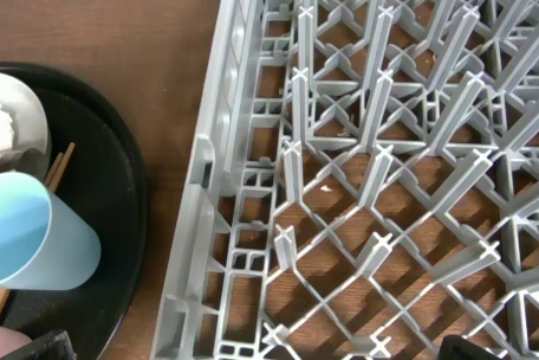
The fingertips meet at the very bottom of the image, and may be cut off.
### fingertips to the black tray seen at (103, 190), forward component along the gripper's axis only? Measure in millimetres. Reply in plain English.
That'd be 245 mm.

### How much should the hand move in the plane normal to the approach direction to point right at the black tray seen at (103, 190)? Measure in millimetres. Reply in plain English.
To line the gripper up with the black tray seen at (103, 190) in its own frame, it should move 134 mm to the left and 52 mm down.

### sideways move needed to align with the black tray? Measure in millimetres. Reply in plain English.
Roughly 134 mm to the left for the black tray.

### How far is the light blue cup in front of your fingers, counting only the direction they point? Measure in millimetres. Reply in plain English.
182 mm forward.

